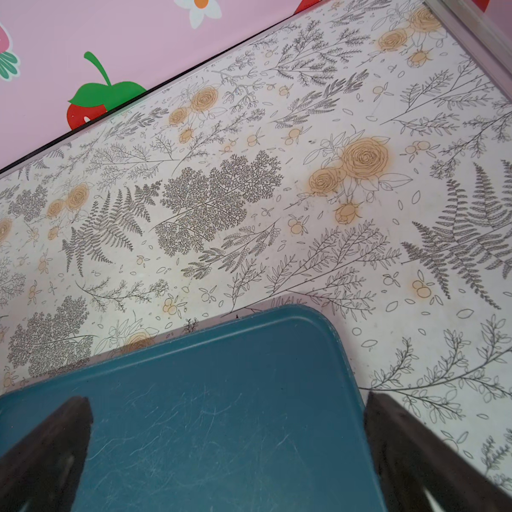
- How far ahead of the fingertips is the blue tray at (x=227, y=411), measured along the gripper's pointing direction?
- I'd say 89mm.
